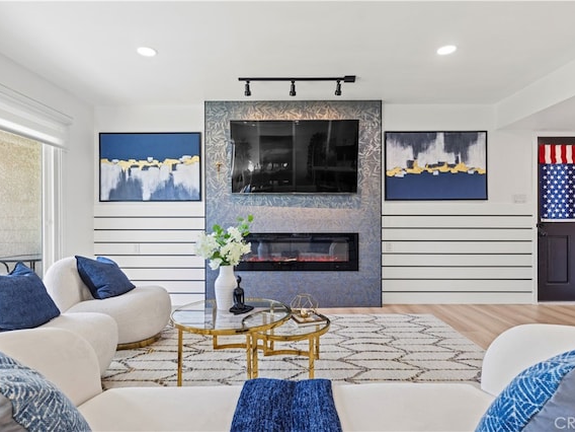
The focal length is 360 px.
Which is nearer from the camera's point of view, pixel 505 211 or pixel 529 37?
pixel 529 37

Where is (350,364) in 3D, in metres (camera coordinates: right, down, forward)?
(0.46, 1.09, 2.65)

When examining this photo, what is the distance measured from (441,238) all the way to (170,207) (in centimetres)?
343

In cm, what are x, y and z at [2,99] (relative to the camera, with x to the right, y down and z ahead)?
(-237, -96, 301)

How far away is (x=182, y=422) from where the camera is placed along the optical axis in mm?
1150

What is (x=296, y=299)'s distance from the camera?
436 centimetres

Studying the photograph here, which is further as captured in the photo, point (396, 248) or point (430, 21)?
point (396, 248)

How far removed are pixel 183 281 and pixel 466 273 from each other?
356 centimetres

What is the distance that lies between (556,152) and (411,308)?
9.07ft

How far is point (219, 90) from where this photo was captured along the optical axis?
4014 mm

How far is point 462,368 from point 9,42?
4215 mm

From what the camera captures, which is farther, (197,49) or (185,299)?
(185,299)

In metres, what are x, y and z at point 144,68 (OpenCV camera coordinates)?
(-1.33, -1.37, 3.36)

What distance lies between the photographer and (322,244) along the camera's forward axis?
4.45 metres

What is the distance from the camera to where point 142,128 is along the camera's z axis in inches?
180

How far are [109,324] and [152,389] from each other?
1.29m

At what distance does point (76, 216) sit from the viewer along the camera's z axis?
423 centimetres

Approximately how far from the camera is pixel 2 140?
10.6ft

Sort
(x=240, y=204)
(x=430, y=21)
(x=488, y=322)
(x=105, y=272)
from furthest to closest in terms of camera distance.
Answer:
(x=240, y=204)
(x=488, y=322)
(x=105, y=272)
(x=430, y=21)

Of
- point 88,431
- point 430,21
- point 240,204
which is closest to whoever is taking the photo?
point 88,431

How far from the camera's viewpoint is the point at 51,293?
2710 millimetres

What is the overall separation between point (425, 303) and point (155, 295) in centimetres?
324

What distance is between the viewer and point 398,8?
2.36 metres
